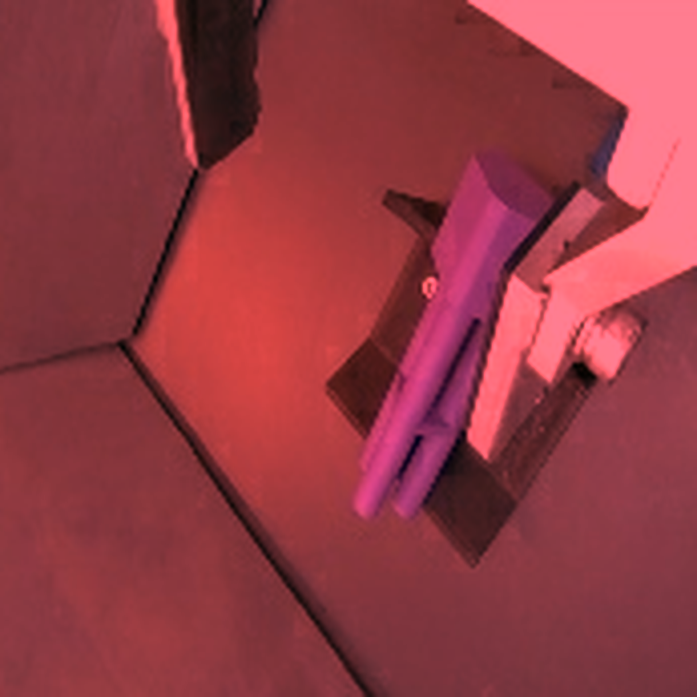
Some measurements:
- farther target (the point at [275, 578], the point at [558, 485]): the point at [275, 578]
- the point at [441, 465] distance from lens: 0.340 meters
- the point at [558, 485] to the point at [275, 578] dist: 0.203 meters
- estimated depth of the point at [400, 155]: 0.397 meters
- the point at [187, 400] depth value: 0.495 meters
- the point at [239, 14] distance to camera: 0.147 meters
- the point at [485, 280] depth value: 0.274 meters
